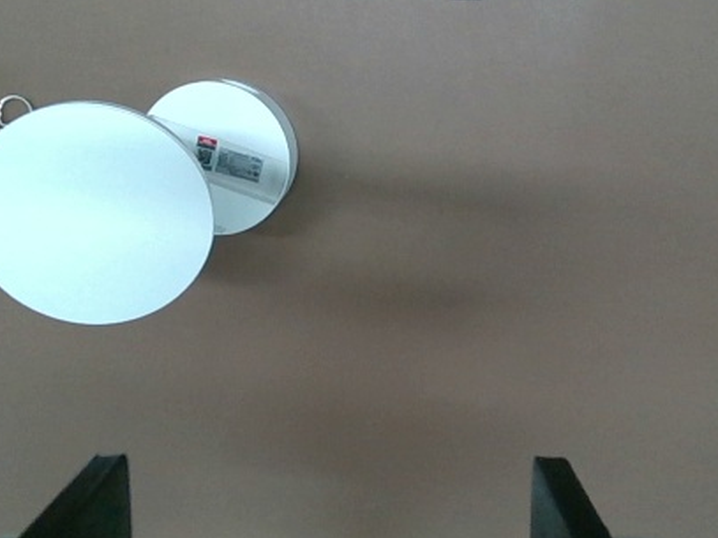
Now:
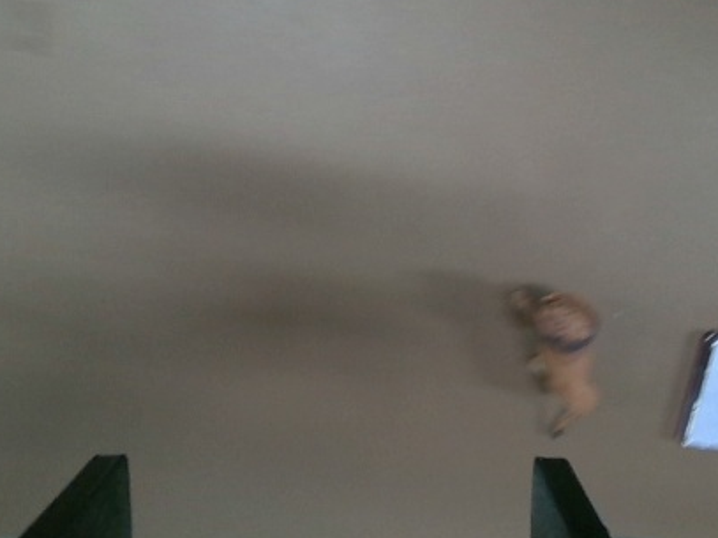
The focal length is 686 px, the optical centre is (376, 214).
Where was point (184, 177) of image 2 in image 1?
[582, 77]
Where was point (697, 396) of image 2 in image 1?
out of view
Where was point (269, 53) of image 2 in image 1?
out of view
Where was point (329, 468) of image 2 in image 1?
[693, 315]
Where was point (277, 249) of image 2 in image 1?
[656, 132]
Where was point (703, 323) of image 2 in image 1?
out of view
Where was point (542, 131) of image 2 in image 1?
out of view
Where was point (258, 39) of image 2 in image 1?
out of view
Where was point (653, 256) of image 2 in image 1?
out of view
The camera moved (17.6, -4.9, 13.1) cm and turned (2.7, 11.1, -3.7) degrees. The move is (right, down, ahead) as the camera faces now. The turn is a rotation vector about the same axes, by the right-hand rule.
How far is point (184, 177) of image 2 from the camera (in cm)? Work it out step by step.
Same point in image 1: (582, 77)
Lens distortion: small
With the camera's turn undone = (582, 77) rotated by (-2.7, -11.1, 3.7) degrees = (449, 124)
Shift in x = 449 - 184 = 265 px
Pixels from centre = 449 - 376 = 73 px
Depth = (focal length * move right - pixels from centre * move ahead) / shift = (686 * 17.6 - 73 * 13.1) / 265 = (12073.6 - 956.3) / 265 = 11117.3 / 265 = 42.0 cm
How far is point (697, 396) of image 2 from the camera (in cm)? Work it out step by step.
Same point in image 1: out of view, so can't triangulate
Estimated depth ~ 49.2 cm
